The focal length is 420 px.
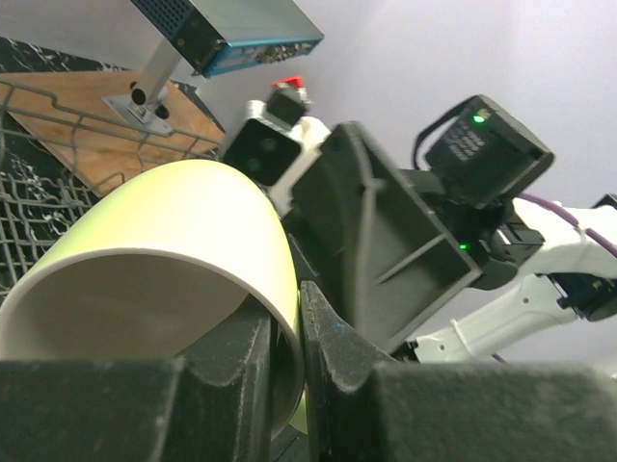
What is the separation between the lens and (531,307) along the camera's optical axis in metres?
0.50

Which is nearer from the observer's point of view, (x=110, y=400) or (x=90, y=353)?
(x=110, y=400)

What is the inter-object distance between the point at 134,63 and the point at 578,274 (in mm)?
876

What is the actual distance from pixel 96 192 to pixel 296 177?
402 mm

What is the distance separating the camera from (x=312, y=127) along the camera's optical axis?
0.847 ft

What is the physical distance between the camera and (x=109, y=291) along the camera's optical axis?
0.14 metres

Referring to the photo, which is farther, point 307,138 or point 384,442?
point 307,138

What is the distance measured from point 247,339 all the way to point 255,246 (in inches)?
1.22

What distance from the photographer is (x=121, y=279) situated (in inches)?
5.53

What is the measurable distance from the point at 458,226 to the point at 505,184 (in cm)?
5.2

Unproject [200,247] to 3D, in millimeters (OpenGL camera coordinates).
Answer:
(-25, -4, -95)

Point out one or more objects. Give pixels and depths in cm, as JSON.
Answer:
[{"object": "mug", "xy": [182, 221], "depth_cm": 10.2}]

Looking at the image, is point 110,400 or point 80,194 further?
point 80,194

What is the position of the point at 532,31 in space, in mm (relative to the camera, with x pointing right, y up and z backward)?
(380, 340, -717)

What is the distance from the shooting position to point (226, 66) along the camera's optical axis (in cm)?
42.5

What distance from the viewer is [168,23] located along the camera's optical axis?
386 millimetres

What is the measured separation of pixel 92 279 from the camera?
0.13 meters

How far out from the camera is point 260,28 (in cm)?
48.8
